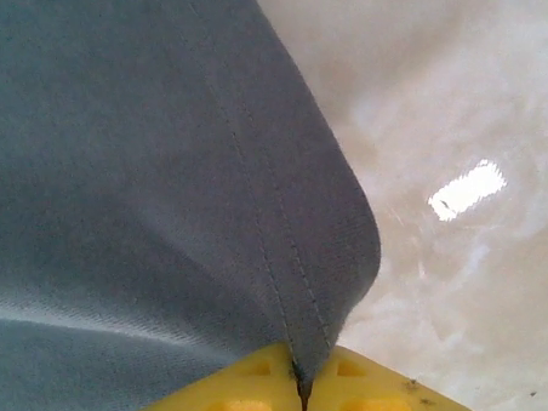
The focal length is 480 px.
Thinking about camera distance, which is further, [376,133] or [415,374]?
[415,374]

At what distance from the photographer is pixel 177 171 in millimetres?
136

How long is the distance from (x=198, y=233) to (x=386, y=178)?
59 mm

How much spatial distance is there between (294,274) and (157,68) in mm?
66

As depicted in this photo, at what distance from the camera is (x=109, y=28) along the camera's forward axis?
128mm

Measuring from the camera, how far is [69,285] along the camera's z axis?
146 millimetres

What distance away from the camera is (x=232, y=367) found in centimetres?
8.2

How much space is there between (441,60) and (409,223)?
0.051 m

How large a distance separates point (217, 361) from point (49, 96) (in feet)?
0.303

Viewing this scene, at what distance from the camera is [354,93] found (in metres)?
0.138

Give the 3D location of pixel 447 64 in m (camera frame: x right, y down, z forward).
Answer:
(0.050, -0.040, 0.133)

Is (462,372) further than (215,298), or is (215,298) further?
(462,372)

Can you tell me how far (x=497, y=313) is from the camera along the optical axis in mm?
161

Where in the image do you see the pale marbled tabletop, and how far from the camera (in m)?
(544, 78), 0.132 m

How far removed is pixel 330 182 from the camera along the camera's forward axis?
128 mm

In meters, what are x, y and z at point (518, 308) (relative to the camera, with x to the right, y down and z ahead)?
(0.084, 0.036, 0.160)

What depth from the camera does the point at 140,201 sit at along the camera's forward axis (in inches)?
5.55
